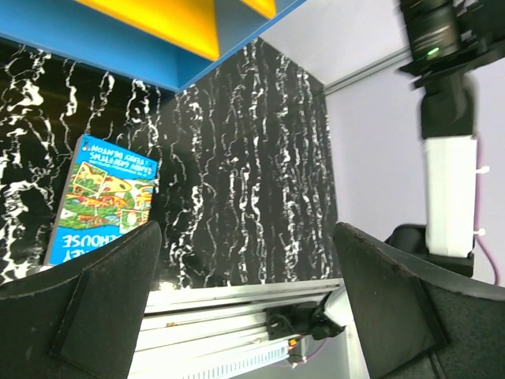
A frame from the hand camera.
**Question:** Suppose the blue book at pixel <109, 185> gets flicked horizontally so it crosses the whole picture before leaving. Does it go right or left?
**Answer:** right

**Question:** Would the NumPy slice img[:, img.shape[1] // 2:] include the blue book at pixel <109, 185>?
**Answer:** no

